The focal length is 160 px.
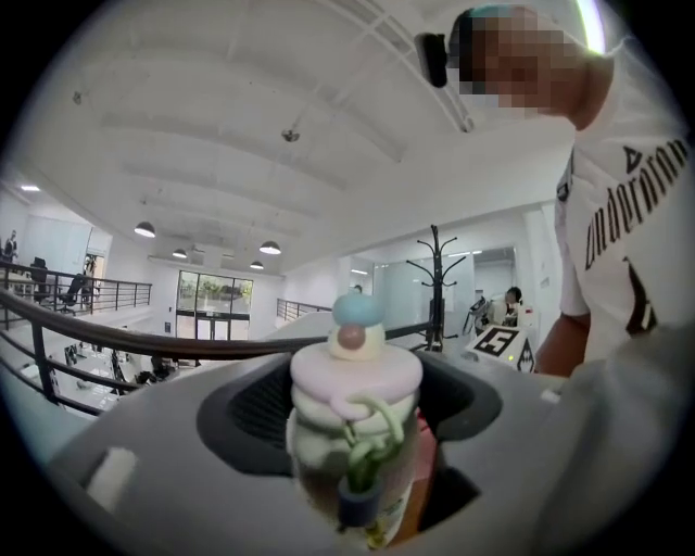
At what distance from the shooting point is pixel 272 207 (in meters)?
3.989

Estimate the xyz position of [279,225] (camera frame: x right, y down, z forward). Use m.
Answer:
(-2.350, -1.713, 4.938)

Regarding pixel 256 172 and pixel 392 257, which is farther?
pixel 392 257

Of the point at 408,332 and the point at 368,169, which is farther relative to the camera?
the point at 368,169

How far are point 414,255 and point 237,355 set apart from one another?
171.32 inches

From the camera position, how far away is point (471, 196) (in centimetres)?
154.0

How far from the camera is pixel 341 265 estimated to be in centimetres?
395.7

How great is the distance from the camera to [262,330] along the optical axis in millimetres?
6463

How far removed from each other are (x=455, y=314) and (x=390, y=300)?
6.207 feet

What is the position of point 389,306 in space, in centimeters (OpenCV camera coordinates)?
(111.0, 86.1, 471.2)

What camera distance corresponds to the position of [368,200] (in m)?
2.968

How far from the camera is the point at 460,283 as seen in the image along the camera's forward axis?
10.616 feet

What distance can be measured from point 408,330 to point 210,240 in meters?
7.086

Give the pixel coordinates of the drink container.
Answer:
(355, 418)

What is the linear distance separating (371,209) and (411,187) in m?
0.842

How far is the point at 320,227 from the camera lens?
4.370 metres

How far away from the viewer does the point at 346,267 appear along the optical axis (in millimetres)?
4023

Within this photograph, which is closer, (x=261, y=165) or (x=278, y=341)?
(x=278, y=341)
